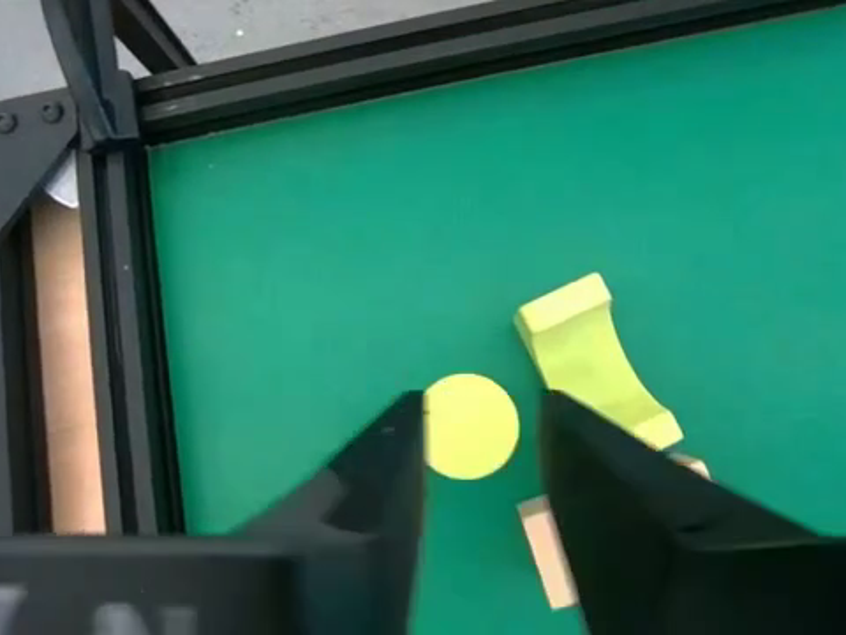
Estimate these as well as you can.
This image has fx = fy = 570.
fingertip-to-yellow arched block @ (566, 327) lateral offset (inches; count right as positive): 1.4
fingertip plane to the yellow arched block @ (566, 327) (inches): 3.3
